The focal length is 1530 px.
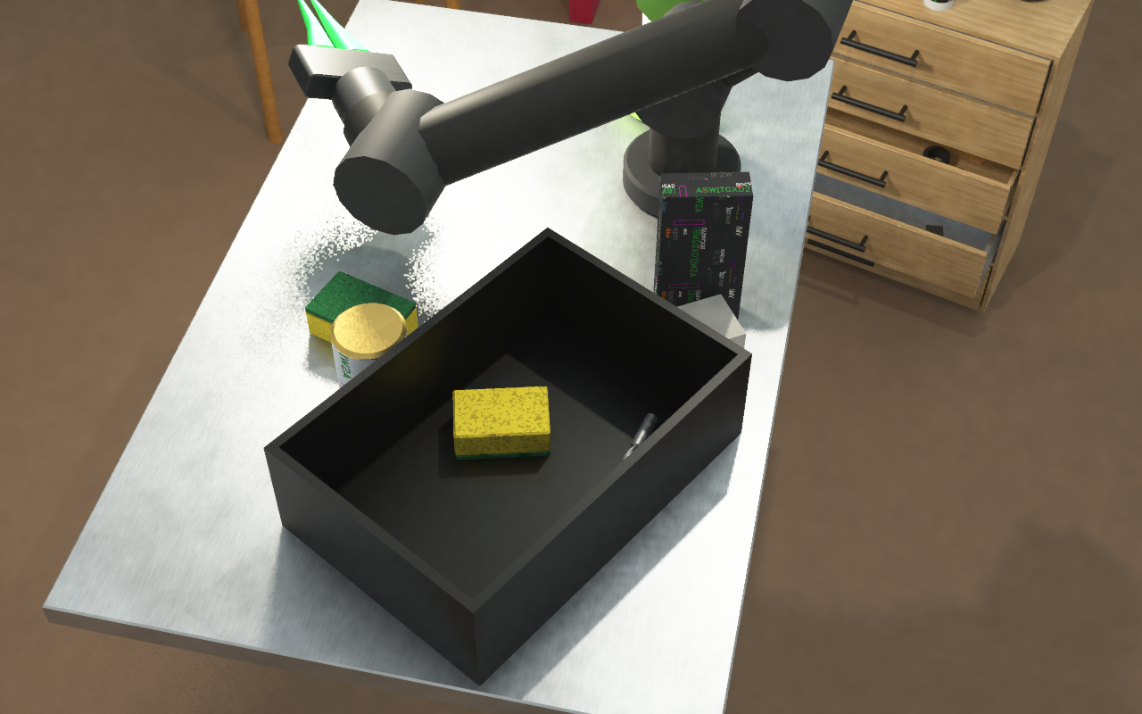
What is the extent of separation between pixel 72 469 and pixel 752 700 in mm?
1170

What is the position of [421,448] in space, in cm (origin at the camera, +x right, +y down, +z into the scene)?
(-14.8, 9.1, 151.5)

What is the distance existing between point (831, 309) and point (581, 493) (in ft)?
4.551

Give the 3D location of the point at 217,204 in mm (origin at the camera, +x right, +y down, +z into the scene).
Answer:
(-683, -294, 2948)

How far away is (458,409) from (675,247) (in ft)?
0.891

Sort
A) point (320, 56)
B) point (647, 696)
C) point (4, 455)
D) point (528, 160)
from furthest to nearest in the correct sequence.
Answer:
point (4, 455) → point (528, 160) → point (320, 56) → point (647, 696)

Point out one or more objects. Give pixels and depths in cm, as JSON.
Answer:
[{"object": "box", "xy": [702, 236], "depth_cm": 152.5}]

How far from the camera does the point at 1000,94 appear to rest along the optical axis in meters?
2.420

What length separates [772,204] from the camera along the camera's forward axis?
69.04 inches

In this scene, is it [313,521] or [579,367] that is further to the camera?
[579,367]

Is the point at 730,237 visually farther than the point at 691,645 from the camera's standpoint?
Yes

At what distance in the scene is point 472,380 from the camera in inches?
61.95

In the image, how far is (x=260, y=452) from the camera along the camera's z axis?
1515 millimetres

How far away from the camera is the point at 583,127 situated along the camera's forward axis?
1554 millimetres

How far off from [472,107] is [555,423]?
0.329m

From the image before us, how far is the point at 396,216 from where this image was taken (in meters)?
1.558

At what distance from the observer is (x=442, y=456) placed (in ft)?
4.948

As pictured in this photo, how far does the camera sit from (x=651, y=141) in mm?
1716
